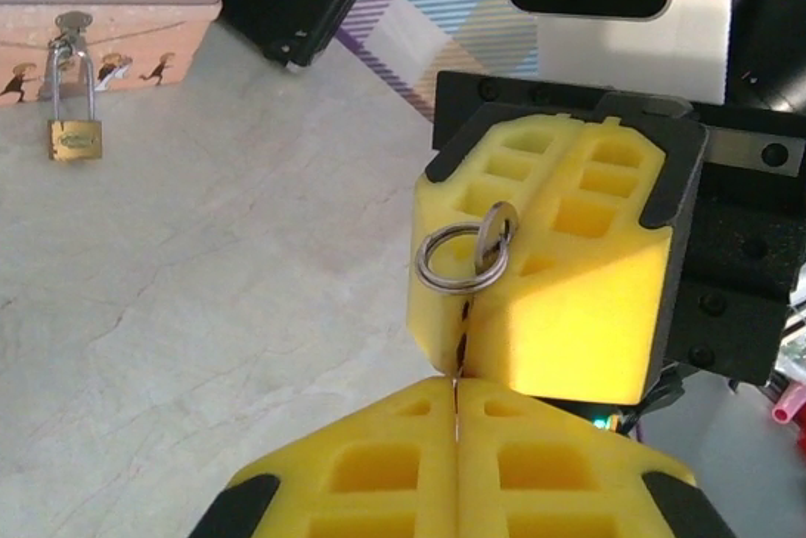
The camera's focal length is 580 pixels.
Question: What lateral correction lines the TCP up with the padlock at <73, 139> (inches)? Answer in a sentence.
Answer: The left-right offset of the padlock at <73, 139> with respect to the end effector is 9.8 in left.

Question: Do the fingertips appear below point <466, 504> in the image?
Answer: No.

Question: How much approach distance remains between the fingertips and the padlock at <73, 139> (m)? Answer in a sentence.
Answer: Looking down the gripper's axis, the fingertips are behind the padlock at <73, 139> by 0.286 m.

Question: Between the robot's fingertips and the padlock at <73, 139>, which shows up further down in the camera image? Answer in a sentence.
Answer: The robot's fingertips are further down in the camera image.

